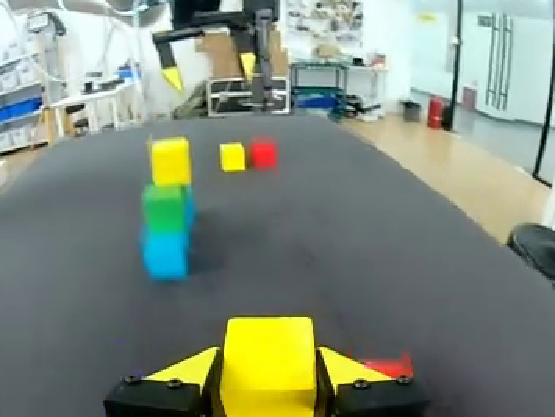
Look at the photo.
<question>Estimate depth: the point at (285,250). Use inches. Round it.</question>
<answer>11 in</answer>
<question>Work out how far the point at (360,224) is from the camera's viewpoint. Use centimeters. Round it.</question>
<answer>33 cm</answer>
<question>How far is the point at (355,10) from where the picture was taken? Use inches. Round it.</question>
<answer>162 in</answer>
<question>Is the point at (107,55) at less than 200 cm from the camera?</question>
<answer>no</answer>
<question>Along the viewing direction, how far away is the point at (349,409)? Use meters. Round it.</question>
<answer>0.06 m</answer>
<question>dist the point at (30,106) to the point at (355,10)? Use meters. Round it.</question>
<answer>4.72 m</answer>
